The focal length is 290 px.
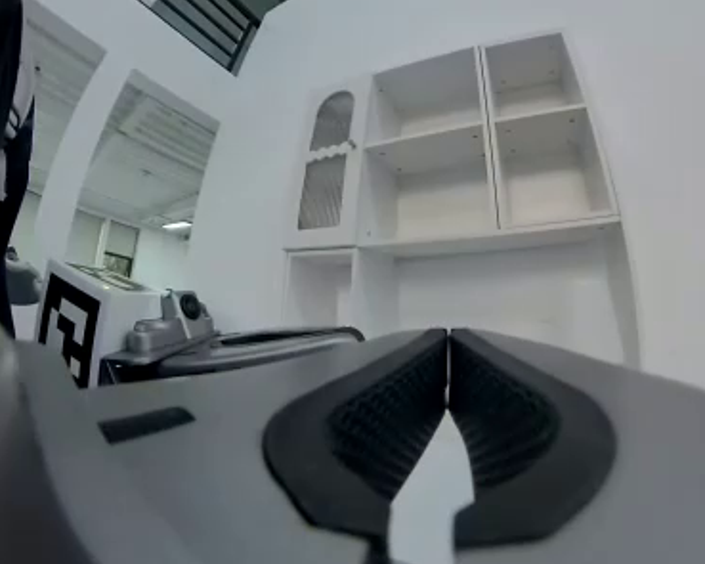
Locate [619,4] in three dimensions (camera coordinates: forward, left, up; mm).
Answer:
(455, -1033, 1087)

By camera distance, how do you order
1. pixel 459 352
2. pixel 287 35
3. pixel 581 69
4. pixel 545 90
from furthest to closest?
pixel 287 35 → pixel 545 90 → pixel 581 69 → pixel 459 352

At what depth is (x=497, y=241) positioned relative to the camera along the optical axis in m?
0.648

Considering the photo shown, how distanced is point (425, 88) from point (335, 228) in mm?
604

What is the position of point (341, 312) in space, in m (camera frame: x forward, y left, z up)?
(1.098, 0.042, -0.110)

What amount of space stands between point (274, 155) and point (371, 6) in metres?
1.111

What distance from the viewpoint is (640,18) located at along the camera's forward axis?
41.5 cm

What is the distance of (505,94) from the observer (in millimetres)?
776

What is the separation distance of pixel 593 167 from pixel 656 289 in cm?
39.4

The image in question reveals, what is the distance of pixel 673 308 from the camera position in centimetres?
48.4

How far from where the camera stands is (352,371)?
8.4 cm

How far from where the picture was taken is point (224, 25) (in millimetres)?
2049

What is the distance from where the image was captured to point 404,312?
3.160 feet

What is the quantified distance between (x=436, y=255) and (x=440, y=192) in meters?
0.223

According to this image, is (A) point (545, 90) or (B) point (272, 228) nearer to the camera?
(A) point (545, 90)

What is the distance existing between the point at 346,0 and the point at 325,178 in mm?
1652

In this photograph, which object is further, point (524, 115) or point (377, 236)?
point (377, 236)

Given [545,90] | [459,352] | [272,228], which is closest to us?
[459,352]

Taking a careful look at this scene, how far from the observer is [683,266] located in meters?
0.463

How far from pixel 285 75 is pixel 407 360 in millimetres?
2070

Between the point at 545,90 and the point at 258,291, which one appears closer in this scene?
the point at 545,90

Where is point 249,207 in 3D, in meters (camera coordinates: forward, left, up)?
(1.549, 0.563, 0.370)

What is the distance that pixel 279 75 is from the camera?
5.417 ft
